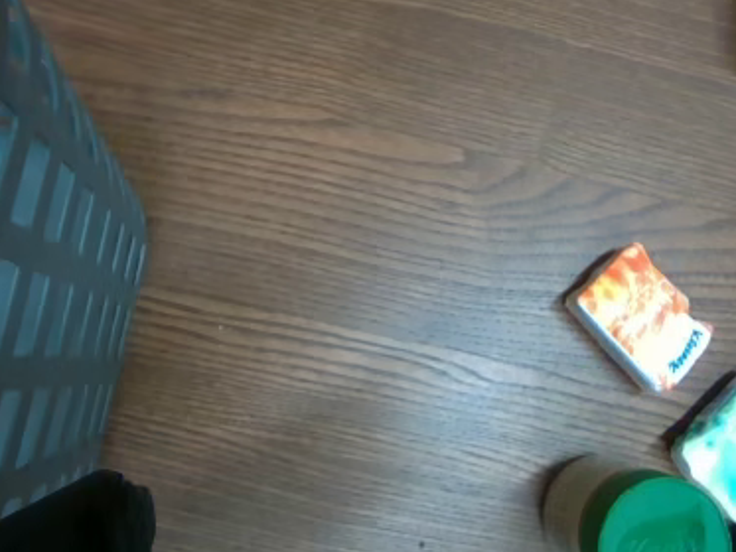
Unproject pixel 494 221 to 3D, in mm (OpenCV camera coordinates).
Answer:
(78, -33, 387)

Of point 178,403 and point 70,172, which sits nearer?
point 70,172

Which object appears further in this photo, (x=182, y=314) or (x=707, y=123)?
(x=707, y=123)

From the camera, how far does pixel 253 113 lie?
394mm

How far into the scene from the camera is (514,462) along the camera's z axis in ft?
1.195

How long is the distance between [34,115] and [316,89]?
22.6cm

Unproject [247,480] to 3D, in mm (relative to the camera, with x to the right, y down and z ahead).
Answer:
(-65, 112, 360)

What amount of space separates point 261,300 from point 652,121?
272mm

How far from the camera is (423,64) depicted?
402mm

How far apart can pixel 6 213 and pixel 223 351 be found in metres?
0.198

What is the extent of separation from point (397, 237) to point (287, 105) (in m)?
0.104

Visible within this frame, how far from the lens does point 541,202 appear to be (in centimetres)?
39.0

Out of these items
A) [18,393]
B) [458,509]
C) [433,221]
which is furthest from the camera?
[433,221]

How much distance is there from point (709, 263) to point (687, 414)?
0.319ft

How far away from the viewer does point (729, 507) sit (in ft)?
1.100

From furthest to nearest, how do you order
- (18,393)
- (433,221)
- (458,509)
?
(433,221), (458,509), (18,393)

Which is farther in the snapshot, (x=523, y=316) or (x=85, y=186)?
(x=523, y=316)

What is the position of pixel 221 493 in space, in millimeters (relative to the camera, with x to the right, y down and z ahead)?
(-78, 119, 359)

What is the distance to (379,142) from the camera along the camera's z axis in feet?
1.290

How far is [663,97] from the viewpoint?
1.323 feet

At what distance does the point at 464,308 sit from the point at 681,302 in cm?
12.6

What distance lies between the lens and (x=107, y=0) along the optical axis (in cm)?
40.3

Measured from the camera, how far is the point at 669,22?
0.412m
